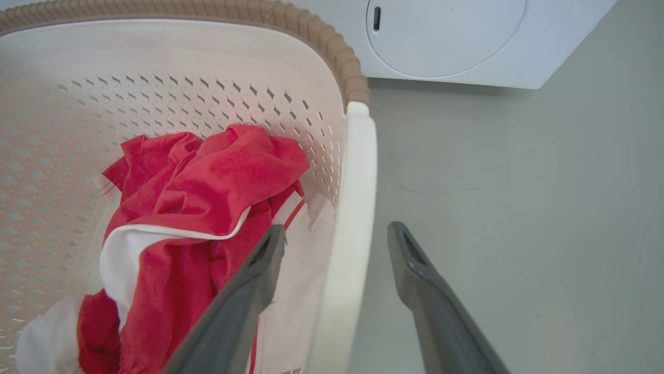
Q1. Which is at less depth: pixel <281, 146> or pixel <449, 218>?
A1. Pixel <281, 146>.

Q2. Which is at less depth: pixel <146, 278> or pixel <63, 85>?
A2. Pixel <146, 278>.

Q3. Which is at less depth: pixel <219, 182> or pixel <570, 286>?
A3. Pixel <219, 182>.

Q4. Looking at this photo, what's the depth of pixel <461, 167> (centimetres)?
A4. 27.5 centimetres.

